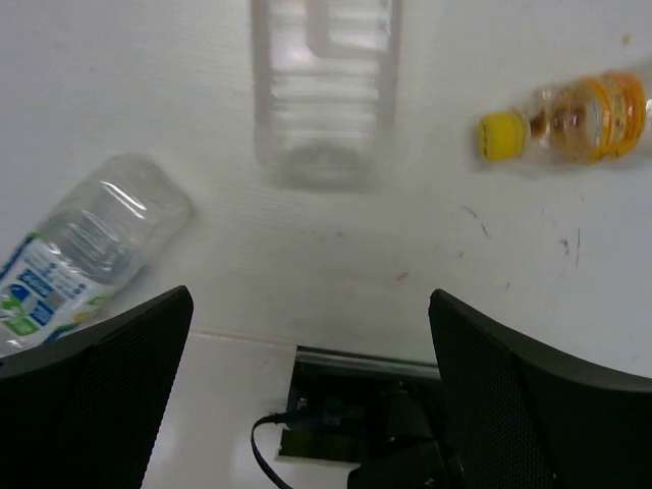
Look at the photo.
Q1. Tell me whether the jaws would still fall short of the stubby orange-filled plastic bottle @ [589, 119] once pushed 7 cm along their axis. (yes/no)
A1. yes

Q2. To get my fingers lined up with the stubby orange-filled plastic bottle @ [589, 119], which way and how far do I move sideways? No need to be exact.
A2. 17 cm to the right

